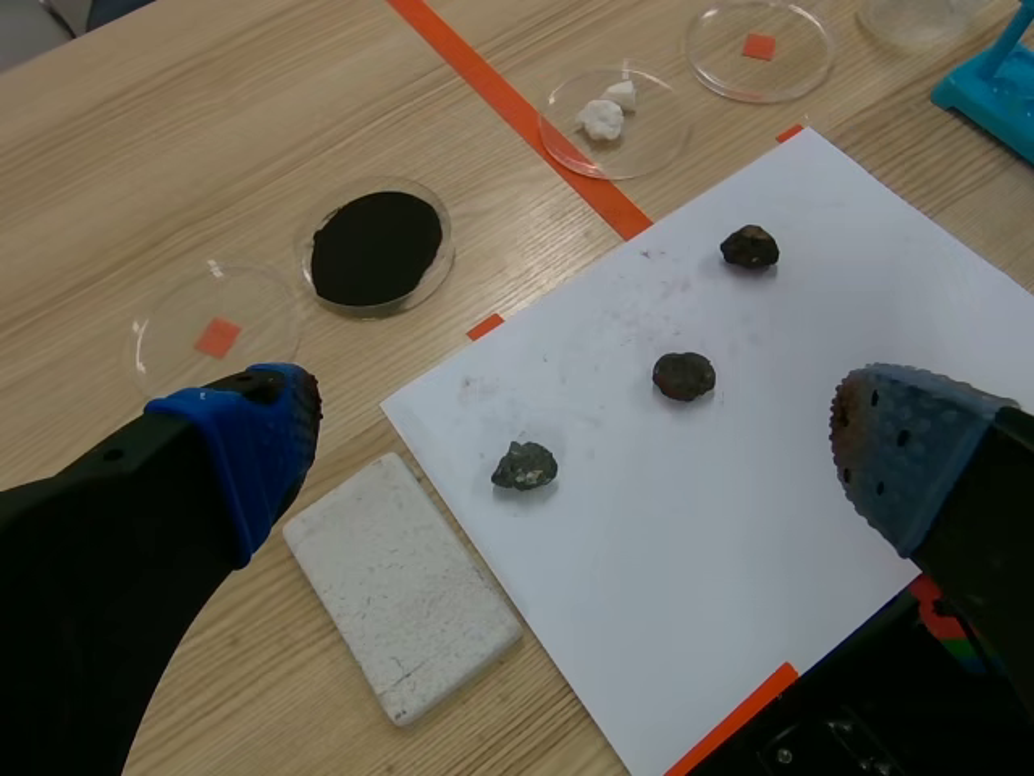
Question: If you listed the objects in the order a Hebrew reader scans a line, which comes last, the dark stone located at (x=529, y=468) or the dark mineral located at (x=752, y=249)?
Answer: the dark stone

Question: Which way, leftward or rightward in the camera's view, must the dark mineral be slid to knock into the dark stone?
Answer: leftward

